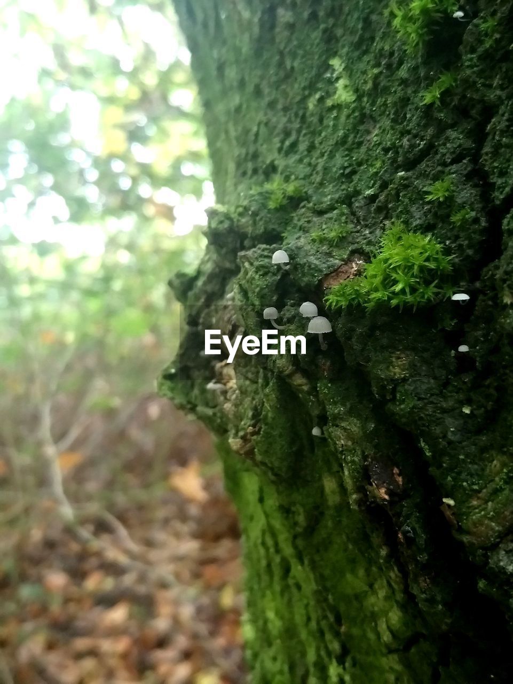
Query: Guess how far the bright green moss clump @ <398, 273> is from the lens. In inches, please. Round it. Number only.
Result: 10
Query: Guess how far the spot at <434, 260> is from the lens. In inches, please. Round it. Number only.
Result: 10
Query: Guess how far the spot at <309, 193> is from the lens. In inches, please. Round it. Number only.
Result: 12
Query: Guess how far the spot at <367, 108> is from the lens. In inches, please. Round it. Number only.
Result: 11
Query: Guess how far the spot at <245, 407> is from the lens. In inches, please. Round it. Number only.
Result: 13
